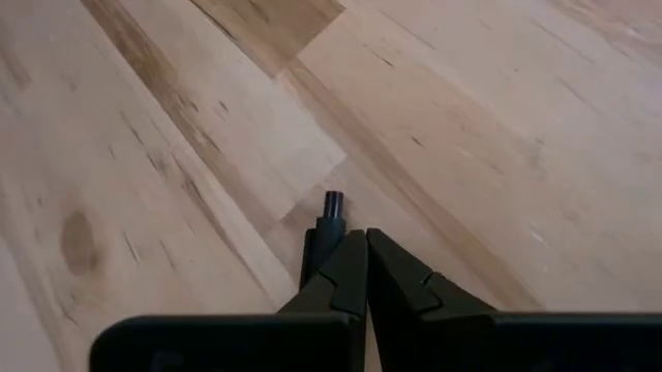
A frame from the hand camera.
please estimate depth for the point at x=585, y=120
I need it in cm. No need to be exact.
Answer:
10 centimeters
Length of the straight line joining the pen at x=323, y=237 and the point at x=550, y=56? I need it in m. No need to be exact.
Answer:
0.10 meters
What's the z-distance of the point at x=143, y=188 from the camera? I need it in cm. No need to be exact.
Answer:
14 centimeters
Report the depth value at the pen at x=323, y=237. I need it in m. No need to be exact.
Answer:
0.11 meters
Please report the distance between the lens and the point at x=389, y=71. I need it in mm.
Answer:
126 millimeters
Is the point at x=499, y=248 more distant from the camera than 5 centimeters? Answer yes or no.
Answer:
yes
